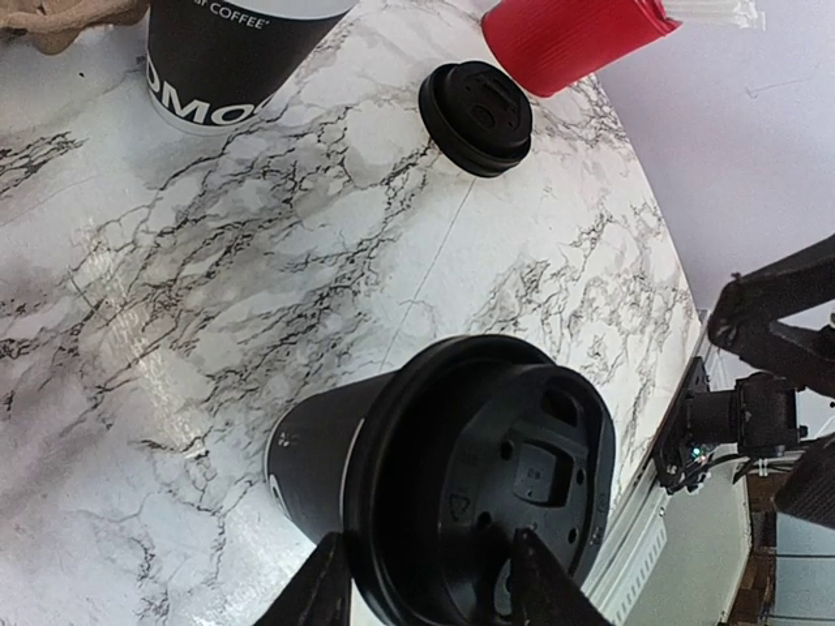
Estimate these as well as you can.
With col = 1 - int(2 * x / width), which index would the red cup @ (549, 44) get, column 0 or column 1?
Column 0.
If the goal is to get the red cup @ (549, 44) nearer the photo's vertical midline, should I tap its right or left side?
Right.
